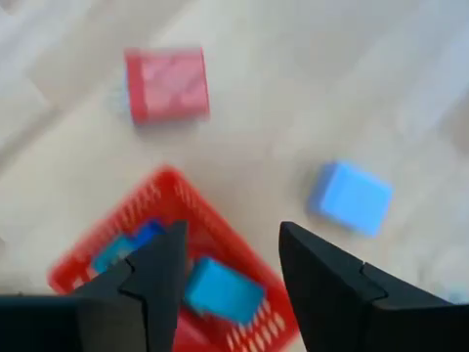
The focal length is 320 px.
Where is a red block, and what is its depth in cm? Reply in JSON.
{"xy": [168, 85], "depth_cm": 22.0}
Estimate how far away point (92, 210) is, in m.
0.265
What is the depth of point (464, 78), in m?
0.306
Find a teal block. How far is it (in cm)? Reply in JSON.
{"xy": [220, 291], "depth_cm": 24.4}
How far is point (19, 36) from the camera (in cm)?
26.1
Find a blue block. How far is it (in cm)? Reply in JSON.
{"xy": [352, 198], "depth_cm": 26.0}
